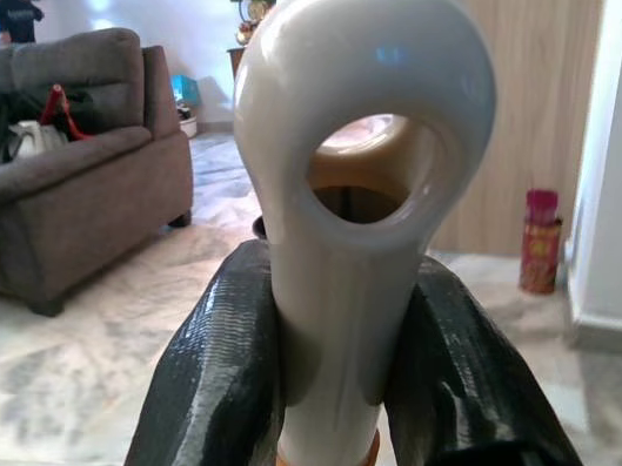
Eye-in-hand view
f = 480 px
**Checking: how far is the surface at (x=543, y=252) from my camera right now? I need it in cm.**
About 135.8 centimeters from the camera.

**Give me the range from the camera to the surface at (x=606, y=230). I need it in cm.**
About 105.4 centimeters.

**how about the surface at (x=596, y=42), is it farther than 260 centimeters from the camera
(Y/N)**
N

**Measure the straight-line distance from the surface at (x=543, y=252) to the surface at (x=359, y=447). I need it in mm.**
Roughly 1415 millimeters in a straight line.

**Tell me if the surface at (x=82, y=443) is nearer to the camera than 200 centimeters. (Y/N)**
Y

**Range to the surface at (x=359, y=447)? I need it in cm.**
Maybe 9.5 centimeters.

